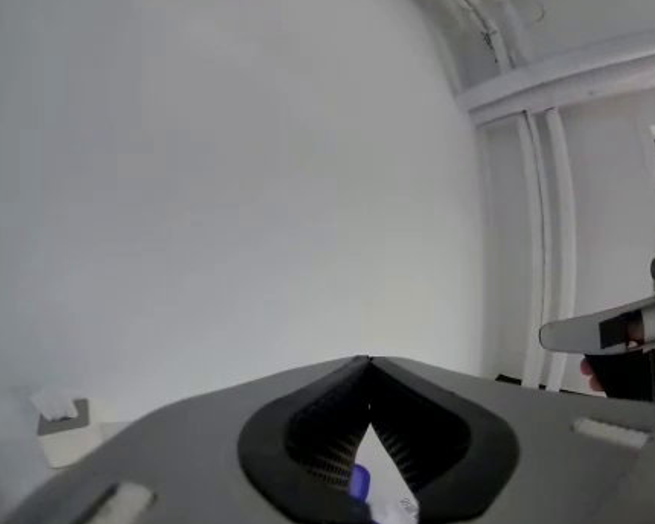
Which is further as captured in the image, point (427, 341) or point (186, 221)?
point (427, 341)

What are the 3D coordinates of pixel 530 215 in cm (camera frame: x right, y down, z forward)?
(118.5, -26.4, 101.7)

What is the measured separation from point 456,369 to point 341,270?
2.979 ft

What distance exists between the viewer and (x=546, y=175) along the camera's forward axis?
3.077 feet

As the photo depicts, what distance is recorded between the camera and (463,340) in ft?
3.51

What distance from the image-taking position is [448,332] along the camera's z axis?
982mm

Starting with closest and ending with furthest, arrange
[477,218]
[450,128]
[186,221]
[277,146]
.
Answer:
[186,221] < [277,146] < [450,128] < [477,218]

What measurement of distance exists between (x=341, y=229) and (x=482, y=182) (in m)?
1.17

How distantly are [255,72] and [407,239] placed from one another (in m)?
0.73

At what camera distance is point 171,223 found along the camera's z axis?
0.45m

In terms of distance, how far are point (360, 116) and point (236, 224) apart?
0.55 m

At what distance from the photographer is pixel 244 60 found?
0.49 m

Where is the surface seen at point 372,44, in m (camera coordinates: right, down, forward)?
(0.157, -0.919, 0.725)

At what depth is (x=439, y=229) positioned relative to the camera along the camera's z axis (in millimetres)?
934

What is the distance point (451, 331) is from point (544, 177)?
1.07m

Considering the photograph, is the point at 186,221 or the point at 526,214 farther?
the point at 526,214

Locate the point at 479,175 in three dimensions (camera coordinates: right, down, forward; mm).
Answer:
(949, -546, 1197)

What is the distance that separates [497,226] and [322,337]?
146.0 cm

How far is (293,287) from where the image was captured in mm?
591

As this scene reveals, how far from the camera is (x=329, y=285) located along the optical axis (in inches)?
25.45

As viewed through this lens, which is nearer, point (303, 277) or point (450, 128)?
point (303, 277)

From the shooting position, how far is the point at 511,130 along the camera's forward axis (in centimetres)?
115.3

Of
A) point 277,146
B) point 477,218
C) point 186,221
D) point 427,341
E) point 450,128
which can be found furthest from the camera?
point 477,218
